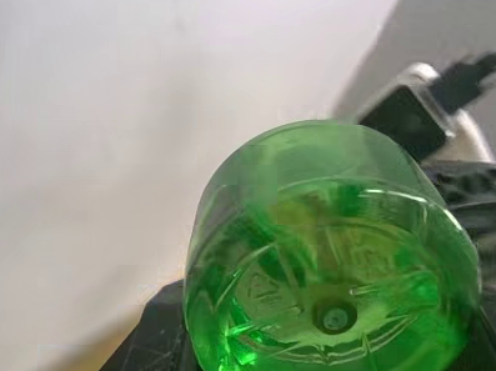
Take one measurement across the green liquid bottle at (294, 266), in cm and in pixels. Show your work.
True size ≈ 4.3 cm
Edges: (189, 255), (479, 286)
Apparent size = √((479 - 189)² + (286 - 255)²) = 292 px
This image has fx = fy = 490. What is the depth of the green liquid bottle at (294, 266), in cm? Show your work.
Depth = focal length × true size / apparent size = 490 × 4.3 / 292 = 7.2 cm
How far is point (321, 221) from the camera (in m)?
0.066
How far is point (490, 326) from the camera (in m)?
0.070
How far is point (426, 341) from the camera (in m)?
0.074
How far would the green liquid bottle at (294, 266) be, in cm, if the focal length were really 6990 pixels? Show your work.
Depth = focal length × true size / apparent size = 6990 × 4.3 / 292 = 102.9 cm
